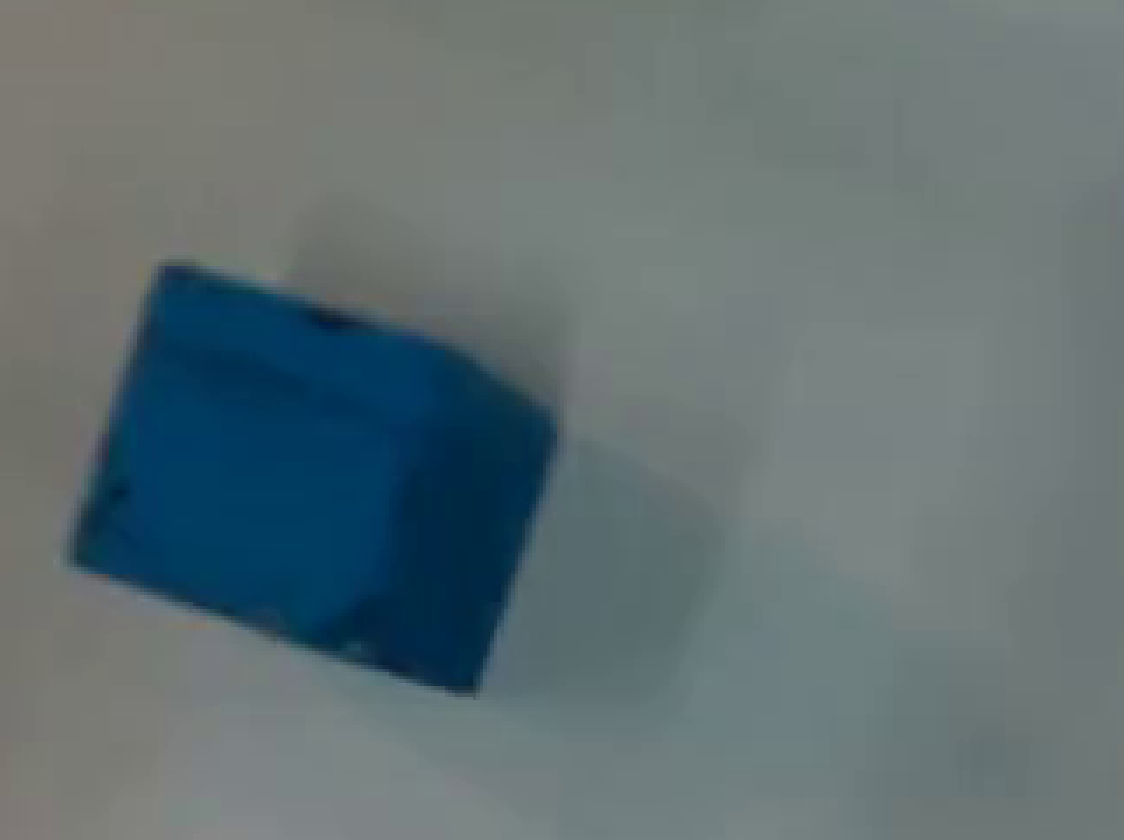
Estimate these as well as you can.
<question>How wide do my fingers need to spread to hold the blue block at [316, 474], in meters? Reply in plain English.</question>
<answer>Side to side, the width of the blue block at [316, 474] is about 0.048 m.</answer>
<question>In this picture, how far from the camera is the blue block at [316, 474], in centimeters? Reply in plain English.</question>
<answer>From the viewpoint of this photo, the blue block at [316, 474] is 31.1 cm away.</answer>
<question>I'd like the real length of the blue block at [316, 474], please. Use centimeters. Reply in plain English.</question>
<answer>In the real world, the longest dimension of the blue block at [316, 474] is about 6.7 cm.</answer>
